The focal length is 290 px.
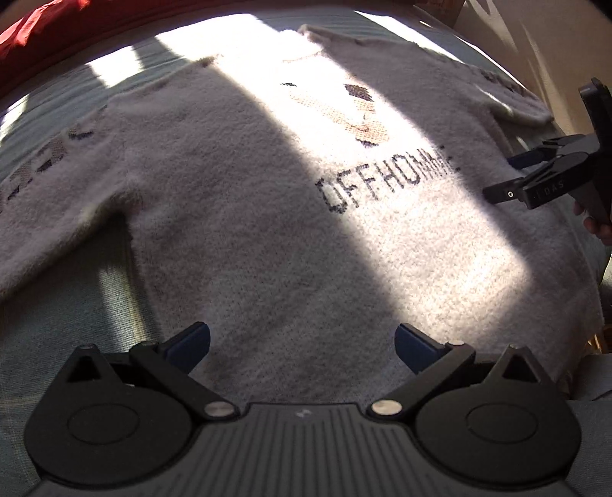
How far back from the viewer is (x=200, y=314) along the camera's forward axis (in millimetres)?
162

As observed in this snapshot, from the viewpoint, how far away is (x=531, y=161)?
0.259 meters

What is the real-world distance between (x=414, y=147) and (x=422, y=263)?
12.3cm

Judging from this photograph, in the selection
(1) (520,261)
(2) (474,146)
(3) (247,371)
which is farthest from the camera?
(2) (474,146)

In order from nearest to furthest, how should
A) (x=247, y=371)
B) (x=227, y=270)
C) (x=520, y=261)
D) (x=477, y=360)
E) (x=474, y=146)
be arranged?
1. (x=477, y=360)
2. (x=247, y=371)
3. (x=227, y=270)
4. (x=520, y=261)
5. (x=474, y=146)

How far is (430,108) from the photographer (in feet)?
0.913

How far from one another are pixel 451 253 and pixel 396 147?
0.110m

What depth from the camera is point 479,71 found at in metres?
0.388

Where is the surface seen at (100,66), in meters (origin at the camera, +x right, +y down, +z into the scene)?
(-0.339, -0.321, 0.302)

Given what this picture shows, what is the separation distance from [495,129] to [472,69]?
23.2 centimetres

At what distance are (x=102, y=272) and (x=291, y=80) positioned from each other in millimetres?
264

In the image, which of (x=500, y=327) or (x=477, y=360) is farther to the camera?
(x=500, y=327)

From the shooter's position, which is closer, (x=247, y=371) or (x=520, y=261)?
(x=247, y=371)

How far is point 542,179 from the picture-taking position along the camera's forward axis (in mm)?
172

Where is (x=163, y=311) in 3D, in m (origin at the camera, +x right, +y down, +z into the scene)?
(-0.086, 0.032, 0.159)

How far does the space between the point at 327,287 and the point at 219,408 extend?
4.89 inches

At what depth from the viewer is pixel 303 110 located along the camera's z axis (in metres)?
0.247

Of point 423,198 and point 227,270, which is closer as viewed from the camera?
point 227,270

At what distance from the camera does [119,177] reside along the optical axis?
0.606ft

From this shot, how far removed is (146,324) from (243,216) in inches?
3.84

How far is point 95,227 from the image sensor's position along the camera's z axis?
0.172m

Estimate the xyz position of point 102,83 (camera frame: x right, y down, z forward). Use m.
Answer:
(-0.294, -0.257, 0.280)

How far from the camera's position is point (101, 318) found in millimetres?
157
